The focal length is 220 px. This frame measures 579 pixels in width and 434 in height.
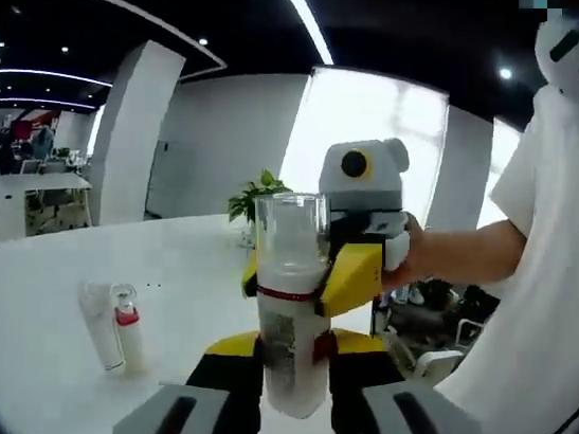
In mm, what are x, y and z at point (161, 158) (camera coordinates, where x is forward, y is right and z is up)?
(2718, -1798, 851)

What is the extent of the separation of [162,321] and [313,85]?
2.991m

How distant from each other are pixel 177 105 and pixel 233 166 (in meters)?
1.319

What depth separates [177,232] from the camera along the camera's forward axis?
85.1 cm

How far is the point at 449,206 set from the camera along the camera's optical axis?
6.037 ft

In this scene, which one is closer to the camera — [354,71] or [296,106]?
[354,71]

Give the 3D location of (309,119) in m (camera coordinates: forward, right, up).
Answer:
(2.653, 0.252, 1.246)

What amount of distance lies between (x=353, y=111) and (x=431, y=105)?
92.9cm

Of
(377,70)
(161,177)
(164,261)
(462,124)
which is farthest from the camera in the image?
(161,177)

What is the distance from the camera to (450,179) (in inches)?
71.90

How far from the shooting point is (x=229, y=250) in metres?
0.803

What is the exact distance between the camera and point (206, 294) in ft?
1.703

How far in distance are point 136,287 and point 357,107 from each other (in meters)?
2.645

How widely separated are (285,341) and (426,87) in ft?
9.042

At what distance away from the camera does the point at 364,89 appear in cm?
223.9

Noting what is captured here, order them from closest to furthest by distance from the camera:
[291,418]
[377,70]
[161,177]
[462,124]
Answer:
[291,418], [462,124], [377,70], [161,177]

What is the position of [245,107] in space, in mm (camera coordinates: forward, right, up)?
(2791, -609, 1516)

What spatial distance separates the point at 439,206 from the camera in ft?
6.240

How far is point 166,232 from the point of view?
826 mm

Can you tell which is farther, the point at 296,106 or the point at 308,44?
the point at 296,106

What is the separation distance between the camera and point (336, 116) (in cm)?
246.6

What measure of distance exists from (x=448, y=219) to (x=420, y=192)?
1.335 feet

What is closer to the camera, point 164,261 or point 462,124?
point 164,261
